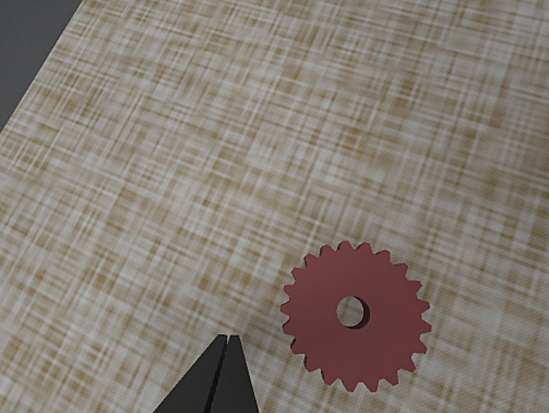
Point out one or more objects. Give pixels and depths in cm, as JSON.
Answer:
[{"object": "gear", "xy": [378, 326], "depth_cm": 9.3}]

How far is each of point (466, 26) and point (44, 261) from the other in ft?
0.645

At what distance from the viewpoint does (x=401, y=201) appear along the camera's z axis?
11.2cm

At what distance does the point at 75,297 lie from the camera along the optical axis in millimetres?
104

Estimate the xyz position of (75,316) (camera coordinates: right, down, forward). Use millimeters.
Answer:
(-77, 42, 103)

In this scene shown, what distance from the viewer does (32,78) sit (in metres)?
1.140

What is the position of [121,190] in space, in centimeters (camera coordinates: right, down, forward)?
(-6.4, -0.6, 11.6)

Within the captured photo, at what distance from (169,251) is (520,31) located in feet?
0.534

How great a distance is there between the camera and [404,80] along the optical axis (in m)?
0.126

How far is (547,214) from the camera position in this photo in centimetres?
10.9

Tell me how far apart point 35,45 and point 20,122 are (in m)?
1.534

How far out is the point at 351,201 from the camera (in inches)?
4.42

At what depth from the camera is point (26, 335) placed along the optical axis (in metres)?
0.101

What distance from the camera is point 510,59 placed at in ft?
0.414

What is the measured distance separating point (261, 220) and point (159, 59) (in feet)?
0.294
